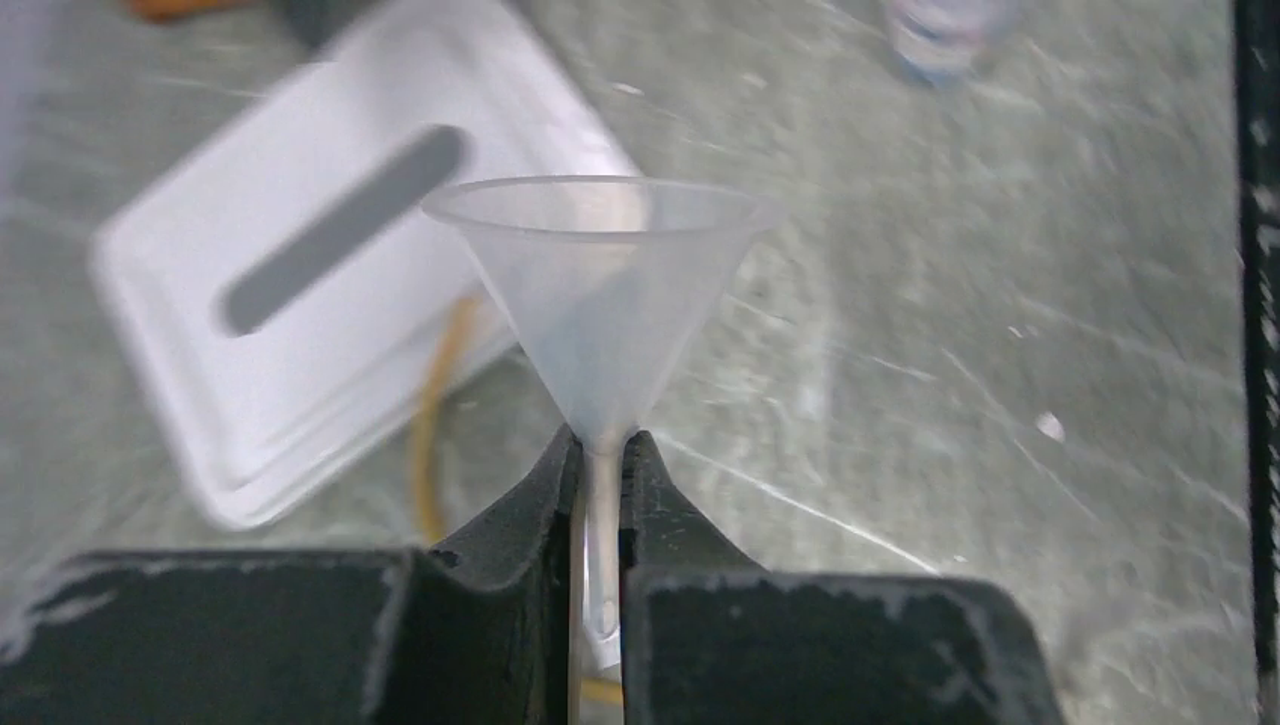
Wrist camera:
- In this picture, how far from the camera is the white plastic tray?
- 0.35 metres
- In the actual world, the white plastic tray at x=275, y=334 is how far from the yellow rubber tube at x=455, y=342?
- 0.11 metres
